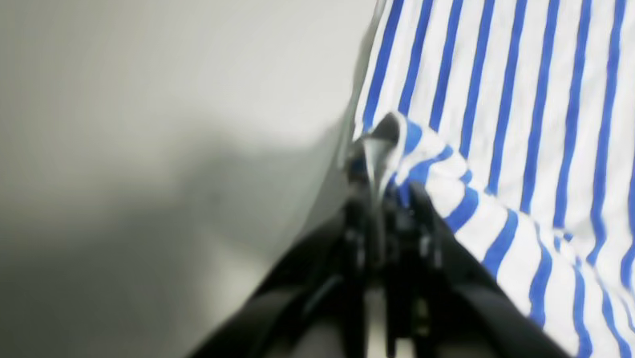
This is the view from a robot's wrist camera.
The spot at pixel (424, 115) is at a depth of 22 cm.
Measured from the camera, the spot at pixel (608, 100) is 21 cm away.
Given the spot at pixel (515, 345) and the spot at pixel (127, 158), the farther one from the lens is the spot at pixel (127, 158).
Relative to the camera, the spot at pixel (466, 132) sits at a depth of 21 cm.
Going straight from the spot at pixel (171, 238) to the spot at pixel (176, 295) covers 3 cm.
